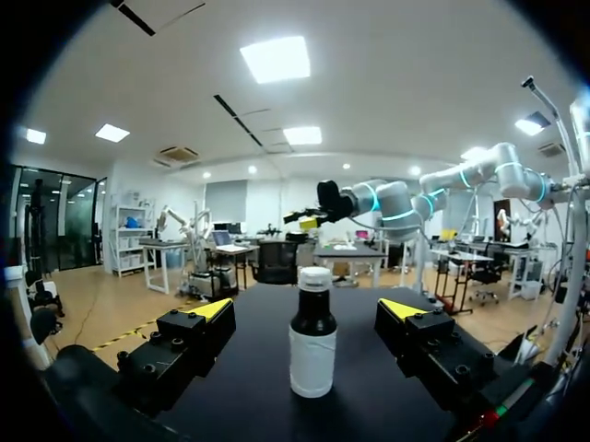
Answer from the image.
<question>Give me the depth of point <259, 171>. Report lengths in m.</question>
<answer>About 3.62 m.</answer>
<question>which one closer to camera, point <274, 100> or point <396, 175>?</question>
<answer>Point <274, 100>.</answer>
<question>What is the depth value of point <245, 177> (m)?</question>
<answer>About 3.86 m.</answer>
